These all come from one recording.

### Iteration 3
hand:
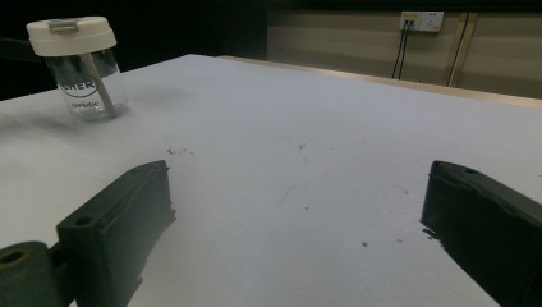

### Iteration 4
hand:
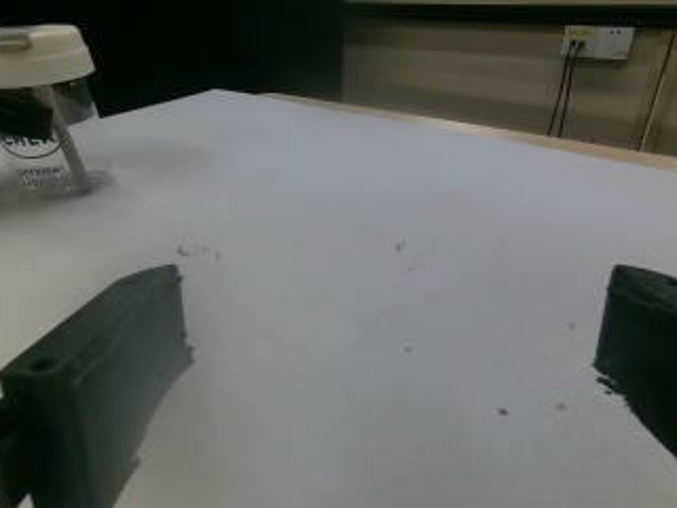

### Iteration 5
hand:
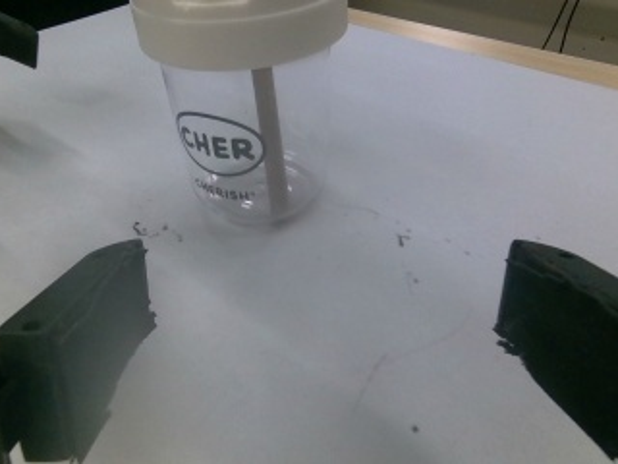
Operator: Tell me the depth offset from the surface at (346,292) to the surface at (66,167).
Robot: By about 7.0 centimetres.
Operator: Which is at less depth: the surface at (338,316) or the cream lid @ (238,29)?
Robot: I'd say the cream lid @ (238,29).
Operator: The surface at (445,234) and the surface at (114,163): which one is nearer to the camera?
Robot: I'd say the surface at (445,234).
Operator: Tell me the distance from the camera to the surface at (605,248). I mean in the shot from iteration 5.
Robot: The surface at (605,248) sits about 20.1 centimetres away.
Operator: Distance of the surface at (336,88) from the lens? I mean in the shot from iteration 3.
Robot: Depth: 41.2 centimetres.
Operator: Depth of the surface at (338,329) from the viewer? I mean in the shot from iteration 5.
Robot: About 17.0 centimetres.
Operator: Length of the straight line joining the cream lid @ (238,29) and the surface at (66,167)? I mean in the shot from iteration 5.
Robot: They're about 17.7 centimetres apart.
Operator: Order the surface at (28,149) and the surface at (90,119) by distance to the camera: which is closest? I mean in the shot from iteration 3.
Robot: The surface at (28,149), I think.
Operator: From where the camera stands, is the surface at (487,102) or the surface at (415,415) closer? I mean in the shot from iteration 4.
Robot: The surface at (415,415) is closest.
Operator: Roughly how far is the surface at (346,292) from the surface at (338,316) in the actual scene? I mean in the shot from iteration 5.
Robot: Roughly 1.3 centimetres in a straight line.
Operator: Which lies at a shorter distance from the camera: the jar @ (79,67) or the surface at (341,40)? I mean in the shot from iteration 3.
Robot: Looks like the jar @ (79,67).
